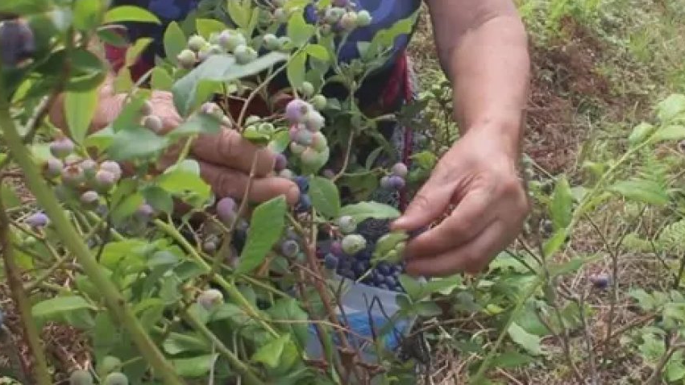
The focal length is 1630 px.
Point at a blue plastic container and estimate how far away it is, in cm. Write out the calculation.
Pixel: (367, 320)
Edge pixels: (309, 327), (414, 317)
Span in the image = sqrt((414 - 309)**2 + (327 - 317)**2) = 105 px
True span ~ 10.4 cm
Distance from the camera = focal length * true span / span in the image = 1630 * 10.4 / 105 = 161.4 cm
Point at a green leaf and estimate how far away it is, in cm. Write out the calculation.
Pixel: (262, 233)
Edge pixels: (242, 273), (281, 196)
Span in the image = sqrt((281 - 242)**2 + (273 - 196)**2) = 86 px
True span ~ 6.4 cm
Distance from the camera = focal length * true span / span in the image = 1630 * 6.4 / 86 = 121.3 cm
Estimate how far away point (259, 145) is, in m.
1.288
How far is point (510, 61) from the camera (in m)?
2.028
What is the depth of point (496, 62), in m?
2.022
